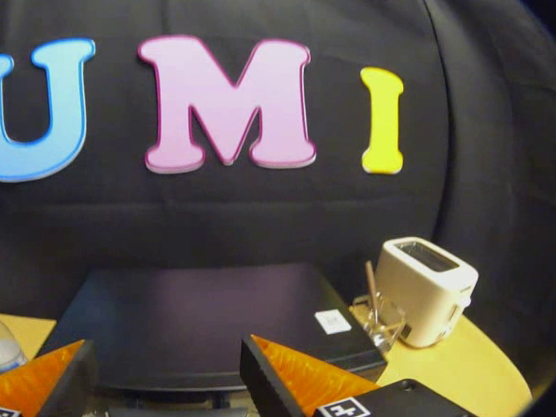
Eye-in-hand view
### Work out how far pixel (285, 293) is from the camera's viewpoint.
About 38.5 centimeters.

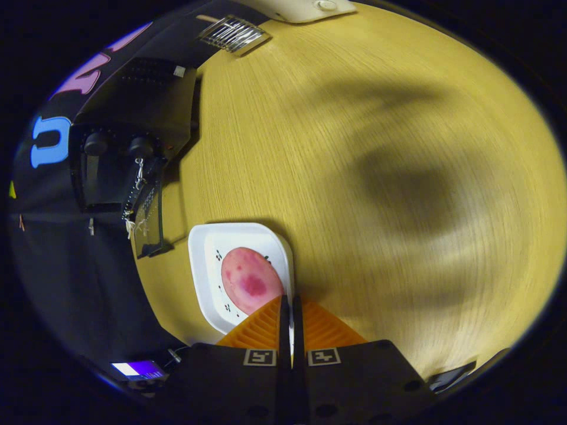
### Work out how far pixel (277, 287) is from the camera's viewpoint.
About 15.4 centimeters.

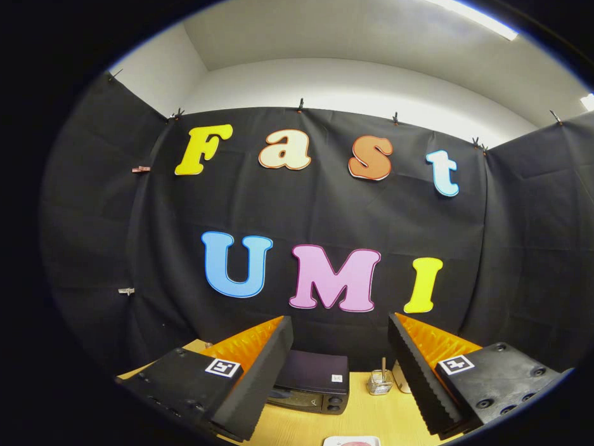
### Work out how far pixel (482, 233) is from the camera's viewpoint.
About 80.7 centimeters.

